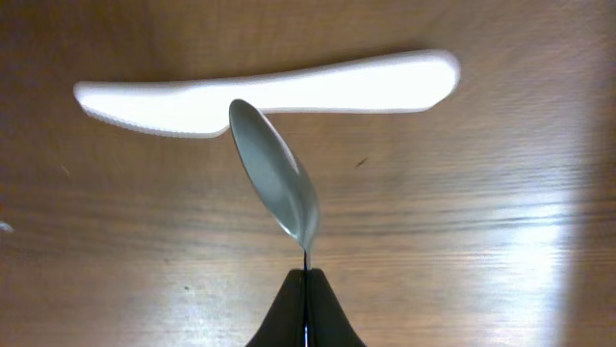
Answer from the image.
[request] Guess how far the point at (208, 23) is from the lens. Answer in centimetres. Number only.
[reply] 13.6
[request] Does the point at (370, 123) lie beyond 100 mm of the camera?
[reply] Yes.
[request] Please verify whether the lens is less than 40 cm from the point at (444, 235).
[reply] Yes.
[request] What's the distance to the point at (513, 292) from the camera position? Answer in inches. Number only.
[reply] 7.0
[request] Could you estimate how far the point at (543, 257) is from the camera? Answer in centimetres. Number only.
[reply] 16.8
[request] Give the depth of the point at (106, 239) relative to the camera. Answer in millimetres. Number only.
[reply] 177
